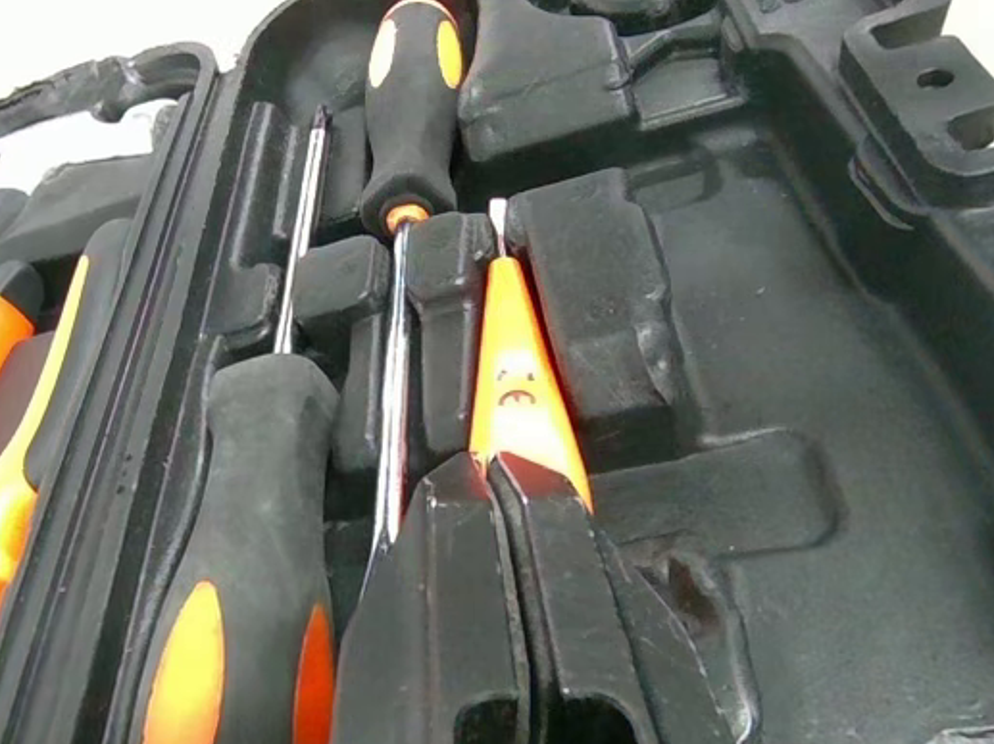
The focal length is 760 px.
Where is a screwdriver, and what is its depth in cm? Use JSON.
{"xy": [229, 727], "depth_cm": 8.4}
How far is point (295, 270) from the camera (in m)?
0.149
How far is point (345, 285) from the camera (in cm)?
13.5
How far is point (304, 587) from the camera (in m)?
0.101
